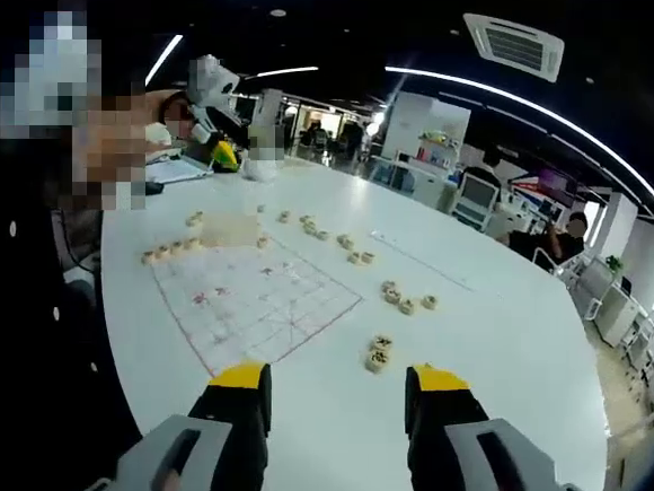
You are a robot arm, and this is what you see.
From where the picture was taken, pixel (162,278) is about 0.301 m away.
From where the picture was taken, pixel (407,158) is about 4.190 m away.
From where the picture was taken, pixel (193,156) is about 0.878 m away.
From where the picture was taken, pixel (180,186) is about 0.670 m away.
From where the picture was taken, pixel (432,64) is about 2.750 m away.
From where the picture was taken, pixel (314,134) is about 5.049 m away.
